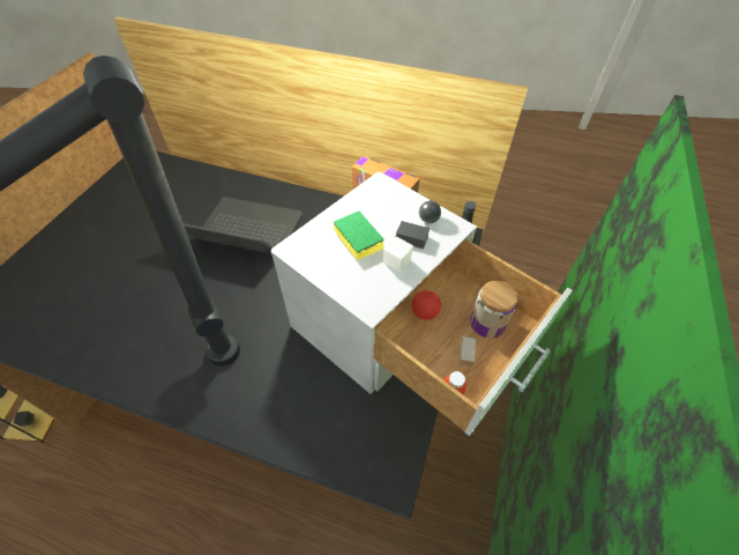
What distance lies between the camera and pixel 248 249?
4.772 feet

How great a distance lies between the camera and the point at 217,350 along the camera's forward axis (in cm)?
115.9

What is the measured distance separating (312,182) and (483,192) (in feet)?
2.401

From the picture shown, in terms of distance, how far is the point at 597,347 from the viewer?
3.533 feet

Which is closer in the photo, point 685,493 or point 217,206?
point 685,493

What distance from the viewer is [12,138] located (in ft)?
1.951

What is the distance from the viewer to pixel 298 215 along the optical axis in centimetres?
154.4

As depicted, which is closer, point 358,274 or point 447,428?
point 358,274

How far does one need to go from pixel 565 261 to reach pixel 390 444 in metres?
1.875

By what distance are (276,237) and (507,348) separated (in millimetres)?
845

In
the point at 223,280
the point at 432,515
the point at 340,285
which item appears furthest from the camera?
the point at 432,515

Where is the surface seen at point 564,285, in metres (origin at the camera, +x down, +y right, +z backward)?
(0.028, 0.716, -1.583)

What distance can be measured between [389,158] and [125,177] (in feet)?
3.406

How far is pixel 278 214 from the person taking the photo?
60.92 inches

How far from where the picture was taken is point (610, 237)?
47.64 inches

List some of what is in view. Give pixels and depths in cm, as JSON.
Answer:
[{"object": "sponge", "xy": [358, 235], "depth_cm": 99.7}, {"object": "jar", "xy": [493, 309], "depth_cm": 96.0}, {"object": "ball", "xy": [430, 212], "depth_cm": 102.5}, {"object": "block", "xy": [397, 253], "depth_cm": 94.4}]

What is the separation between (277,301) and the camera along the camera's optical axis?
1.329 m

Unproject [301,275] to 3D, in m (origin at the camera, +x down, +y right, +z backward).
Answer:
(-0.004, -0.152, -0.970)
